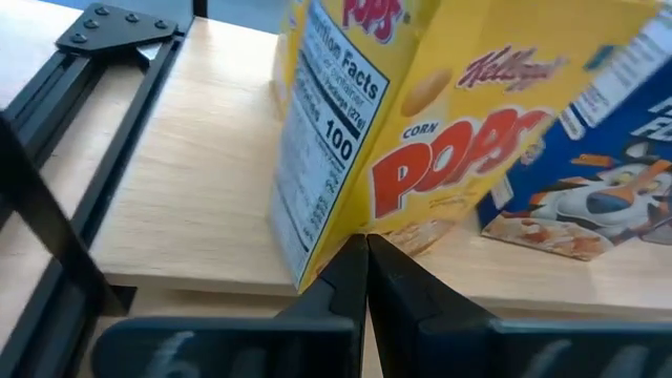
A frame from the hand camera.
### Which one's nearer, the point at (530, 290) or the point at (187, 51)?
For the point at (530, 290) versus the point at (187, 51), closer to the camera is the point at (530, 290).

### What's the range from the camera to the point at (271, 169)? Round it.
From the lens, the point at (271, 169) is about 17 cm away.

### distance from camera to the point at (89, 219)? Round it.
From where the picture was taken, the point at (89, 219) is about 16 cm away.

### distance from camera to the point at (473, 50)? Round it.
Measured from the camera, the point at (473, 50) is 7 cm away.

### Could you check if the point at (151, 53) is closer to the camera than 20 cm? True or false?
False.

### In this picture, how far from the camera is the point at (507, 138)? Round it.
The camera sees the point at (507, 138) at a depth of 10 cm.

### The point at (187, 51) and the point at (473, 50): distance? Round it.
A straight line from the point at (187, 51) to the point at (473, 50) would be 18 cm long.

